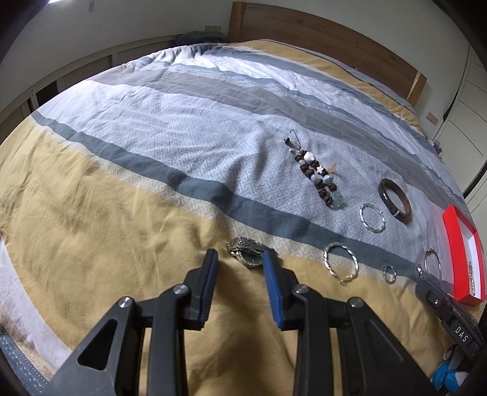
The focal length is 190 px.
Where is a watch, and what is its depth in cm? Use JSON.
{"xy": [247, 250], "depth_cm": 14.0}
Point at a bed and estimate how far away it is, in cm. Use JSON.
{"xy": [127, 188], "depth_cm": 15.1}
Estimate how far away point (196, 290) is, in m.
0.081
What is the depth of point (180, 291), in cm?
7.8
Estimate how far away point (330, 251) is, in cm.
15.1
